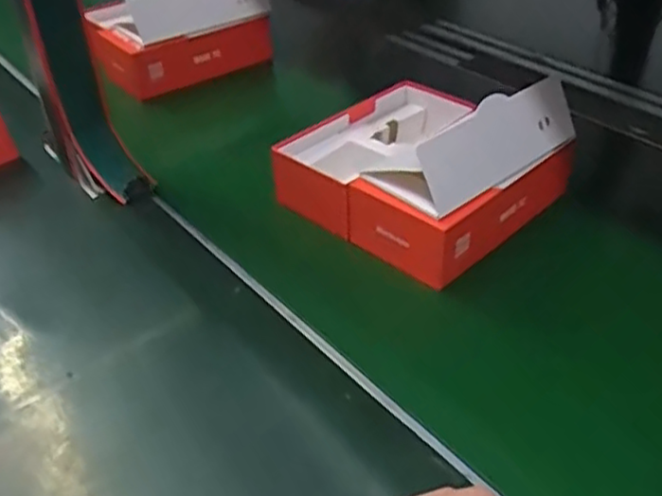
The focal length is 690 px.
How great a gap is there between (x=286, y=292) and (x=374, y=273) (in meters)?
0.120

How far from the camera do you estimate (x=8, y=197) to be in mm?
640

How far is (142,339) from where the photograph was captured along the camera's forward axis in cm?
47.5

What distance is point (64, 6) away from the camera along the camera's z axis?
55.9 centimetres

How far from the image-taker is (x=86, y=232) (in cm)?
59.5

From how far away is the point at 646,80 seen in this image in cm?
122.6

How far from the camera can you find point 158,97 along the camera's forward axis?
2.665 ft

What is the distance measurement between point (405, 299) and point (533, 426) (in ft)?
0.916

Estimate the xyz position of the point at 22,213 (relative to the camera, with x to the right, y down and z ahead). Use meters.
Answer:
(-0.278, -0.031, 0.625)

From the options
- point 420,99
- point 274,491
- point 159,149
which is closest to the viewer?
point 274,491

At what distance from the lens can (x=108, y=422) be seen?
1.389ft

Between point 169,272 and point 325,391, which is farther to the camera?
point 169,272

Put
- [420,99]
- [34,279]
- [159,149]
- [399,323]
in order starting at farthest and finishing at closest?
1. [399,323]
2. [159,149]
3. [420,99]
4. [34,279]

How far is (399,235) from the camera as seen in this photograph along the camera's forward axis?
529mm

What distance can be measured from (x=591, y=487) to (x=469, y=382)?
8.80 inches

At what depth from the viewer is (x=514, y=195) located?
53.8cm

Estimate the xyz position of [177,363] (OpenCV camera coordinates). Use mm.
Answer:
(-100, 76, 452)

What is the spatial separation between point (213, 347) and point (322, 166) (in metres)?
0.219

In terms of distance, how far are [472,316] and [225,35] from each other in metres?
0.521

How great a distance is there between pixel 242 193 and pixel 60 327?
348mm

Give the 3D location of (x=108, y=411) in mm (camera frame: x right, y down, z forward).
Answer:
(-138, 102, 431)

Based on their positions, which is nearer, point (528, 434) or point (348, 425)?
point (348, 425)

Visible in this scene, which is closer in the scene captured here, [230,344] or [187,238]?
[230,344]
